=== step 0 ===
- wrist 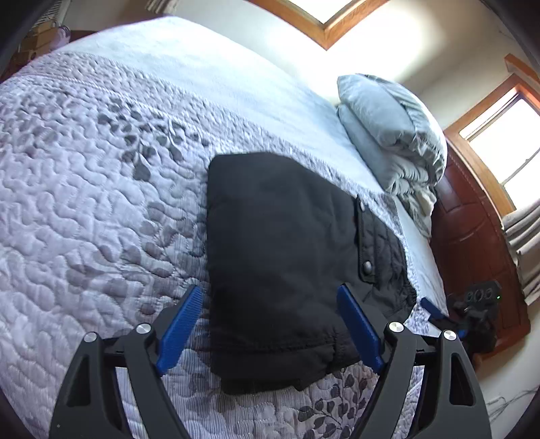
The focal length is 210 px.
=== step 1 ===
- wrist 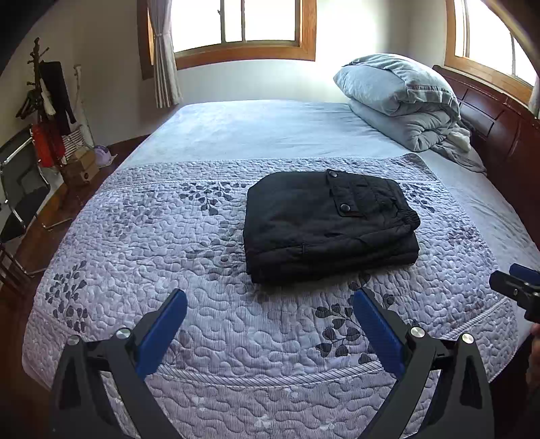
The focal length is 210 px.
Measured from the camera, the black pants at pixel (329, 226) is 33.1 cm away.
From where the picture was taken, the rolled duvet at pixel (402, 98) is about 66.3 cm away.
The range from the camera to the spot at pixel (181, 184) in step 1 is 54.3 cm.
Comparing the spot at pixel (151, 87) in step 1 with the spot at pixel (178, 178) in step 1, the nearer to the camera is the spot at pixel (178, 178) in step 1.
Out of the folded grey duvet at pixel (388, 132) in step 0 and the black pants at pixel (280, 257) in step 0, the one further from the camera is the folded grey duvet.
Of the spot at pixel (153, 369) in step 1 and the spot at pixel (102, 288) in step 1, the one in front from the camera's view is the spot at pixel (153, 369) in step 1.
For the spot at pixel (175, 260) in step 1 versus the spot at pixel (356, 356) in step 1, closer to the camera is the spot at pixel (356, 356) in step 1.
